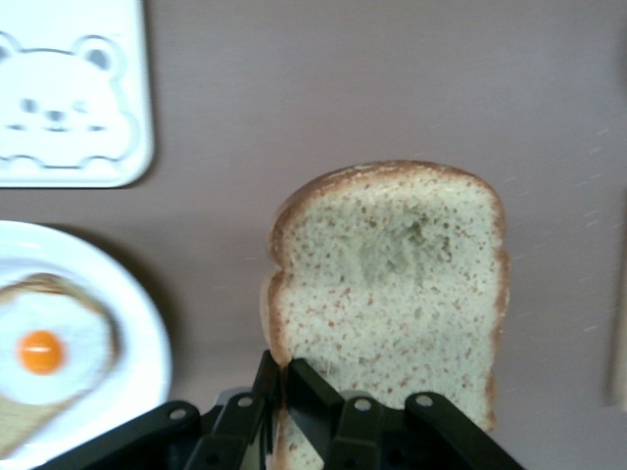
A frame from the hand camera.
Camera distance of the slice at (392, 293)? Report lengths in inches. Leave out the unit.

6

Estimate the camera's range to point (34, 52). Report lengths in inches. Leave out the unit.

11

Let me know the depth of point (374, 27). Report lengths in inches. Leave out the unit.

12

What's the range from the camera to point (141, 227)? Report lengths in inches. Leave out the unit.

12

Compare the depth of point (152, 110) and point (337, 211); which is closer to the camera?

point (337, 211)

